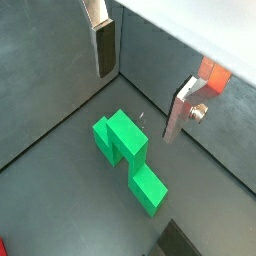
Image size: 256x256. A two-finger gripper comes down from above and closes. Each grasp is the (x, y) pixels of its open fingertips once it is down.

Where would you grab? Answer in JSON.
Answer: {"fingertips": [[110, 165], [140, 128]]}

